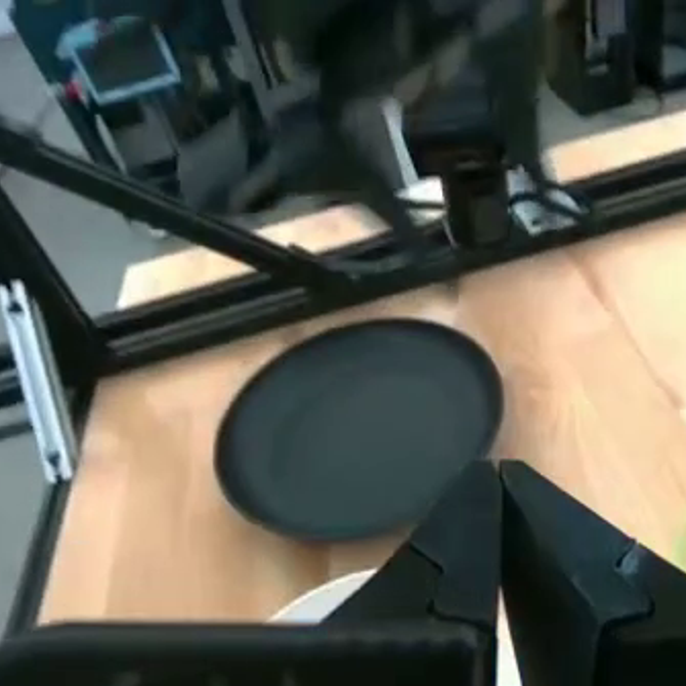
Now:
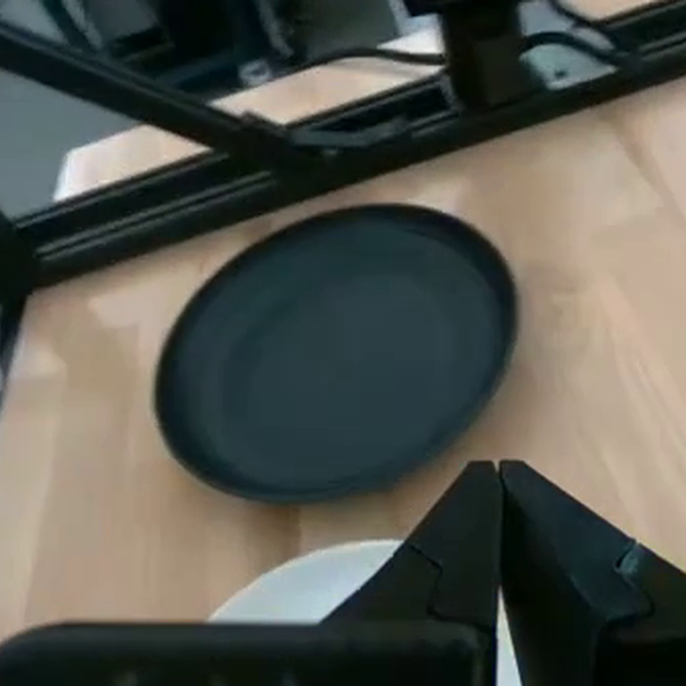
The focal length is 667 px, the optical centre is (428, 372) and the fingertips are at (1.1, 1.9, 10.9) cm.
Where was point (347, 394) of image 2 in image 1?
[368, 462]
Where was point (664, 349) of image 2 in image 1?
[614, 431]
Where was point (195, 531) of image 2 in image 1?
[244, 567]
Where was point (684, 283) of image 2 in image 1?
[630, 383]
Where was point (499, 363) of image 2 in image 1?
[488, 439]
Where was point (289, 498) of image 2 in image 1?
[322, 537]
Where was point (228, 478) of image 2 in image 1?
[274, 522]
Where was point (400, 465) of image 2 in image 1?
[409, 515]
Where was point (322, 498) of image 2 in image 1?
[348, 538]
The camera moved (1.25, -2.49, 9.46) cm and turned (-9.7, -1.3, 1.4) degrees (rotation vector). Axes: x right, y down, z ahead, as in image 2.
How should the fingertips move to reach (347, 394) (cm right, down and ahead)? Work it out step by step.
Same point in image 1: (368, 462)
Lens distortion: small
Without the rotation = (368, 462) rotated by (9.7, 1.3, -1.4) degrees = (385, 350)
Shift in y = 350 - 394 = -44 px
Pixels from centre = 350 - 372 = -22 px
Depth = (focal length × move down - pixels from centre × move ahead) / shift = (667 × (-2.49) - (-22) × 9.46) / (-44) = (-1660.83 - (-208.12)) / (-44) = -1452.71 / (-44) = 33.0 cm
Right of the camera = (x - centre x) × depth / focal length = (347 - 428) × 33.0 / 667 = -4.0 cm
Down from the camera = (y - centre y) × depth / focal length = (394 - 372) × 33.0 / 667 = 1.1 cm
From the fingertips = (right, down, depth) - fingertips = (-4.0, 1.1, 33.0) - (1.1, 1.9, 10.9) = (-5.1, -0.8, 22.1) cm
If I closed now, would that point be between the fingertips? no
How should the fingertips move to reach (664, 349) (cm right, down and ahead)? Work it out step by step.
Same point in image 1: (614, 431)
Lens distortion: small
Without the rotation = (614, 431) rotated by (9.7, 1.3, -1.4) degrees = (630, 313)
Shift in y = 313 - 349 = -36 px
Pixels from centre = 313 - 372 = -59 px
Depth = (focal length × move down - pixels from centre × move ahead) / shift = (667 × (-2.49) - (-59) × 9.46) / (-36) = (-1660.83 - (-558.14)) / (-36) = -1102.69 / (-36) = 30.6 cm
Right of the camera = (x - centre x) × depth / focal length = (664 - 428) × 30.6 / 667 = 10.8 cm
Down from the camera = (y - centre y) × depth / focal length = (349 - 372) × 30.6 / 667 = -1.1 cm
From the fingertips = (right, down, depth) - fingertips = (10.8, -1.1, 30.6) - (1.1, 1.9, 10.9) = (9.7, -3.0, 19.7) cm
If I closed now, would that point be between the fingertips? no
